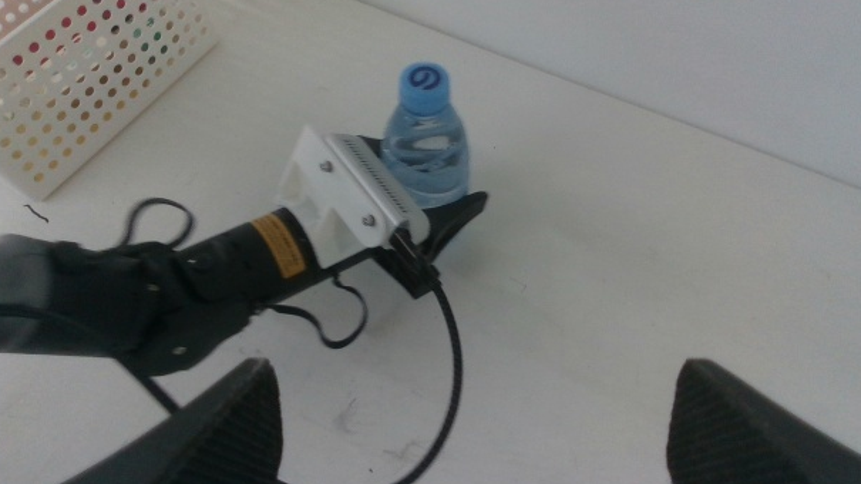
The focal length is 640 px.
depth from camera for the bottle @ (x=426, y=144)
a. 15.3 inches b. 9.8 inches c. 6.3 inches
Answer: a
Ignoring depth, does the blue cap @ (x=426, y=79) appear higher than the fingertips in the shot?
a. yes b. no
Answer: a
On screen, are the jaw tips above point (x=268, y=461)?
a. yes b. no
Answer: a
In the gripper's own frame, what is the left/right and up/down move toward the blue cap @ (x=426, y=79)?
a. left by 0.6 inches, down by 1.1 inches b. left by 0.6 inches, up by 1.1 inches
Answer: b
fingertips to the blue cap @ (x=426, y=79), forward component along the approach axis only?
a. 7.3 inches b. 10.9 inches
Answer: b
